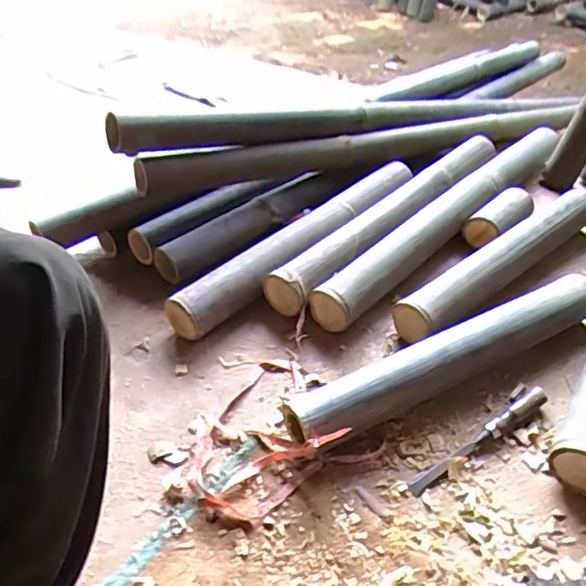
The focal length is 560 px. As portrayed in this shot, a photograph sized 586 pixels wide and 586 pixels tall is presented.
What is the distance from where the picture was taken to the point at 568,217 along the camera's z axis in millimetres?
1020

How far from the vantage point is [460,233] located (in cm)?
104.6

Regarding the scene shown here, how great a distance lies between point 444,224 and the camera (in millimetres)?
1027

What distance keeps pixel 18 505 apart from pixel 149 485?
359mm

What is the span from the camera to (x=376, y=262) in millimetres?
942

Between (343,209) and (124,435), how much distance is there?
56.5cm

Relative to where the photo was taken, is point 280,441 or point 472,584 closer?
point 472,584

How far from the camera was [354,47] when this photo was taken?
243.5 centimetres

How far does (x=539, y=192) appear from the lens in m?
1.25

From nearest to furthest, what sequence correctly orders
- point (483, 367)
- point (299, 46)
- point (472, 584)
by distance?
1. point (472, 584)
2. point (483, 367)
3. point (299, 46)

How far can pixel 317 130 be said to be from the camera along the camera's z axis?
107.3 cm

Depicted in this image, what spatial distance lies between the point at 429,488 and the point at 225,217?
0.58m

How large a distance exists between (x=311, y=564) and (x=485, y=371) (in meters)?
0.36

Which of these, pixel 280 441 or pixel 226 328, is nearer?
pixel 280 441

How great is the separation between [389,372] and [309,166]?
50.6 centimetres

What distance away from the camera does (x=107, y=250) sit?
40.19 inches

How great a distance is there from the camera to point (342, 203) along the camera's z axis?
107.3cm

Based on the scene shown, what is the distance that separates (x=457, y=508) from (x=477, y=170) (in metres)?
0.74

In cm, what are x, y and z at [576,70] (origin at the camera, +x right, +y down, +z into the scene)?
(120.1, -94.2, 237.2)

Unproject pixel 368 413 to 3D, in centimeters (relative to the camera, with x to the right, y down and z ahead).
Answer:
(9.3, 14.9, 69.7)

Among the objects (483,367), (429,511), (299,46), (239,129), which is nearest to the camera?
(429,511)

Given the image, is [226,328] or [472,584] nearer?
[472,584]

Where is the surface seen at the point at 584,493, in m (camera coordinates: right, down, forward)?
(0.349, 0.240, 0.672)
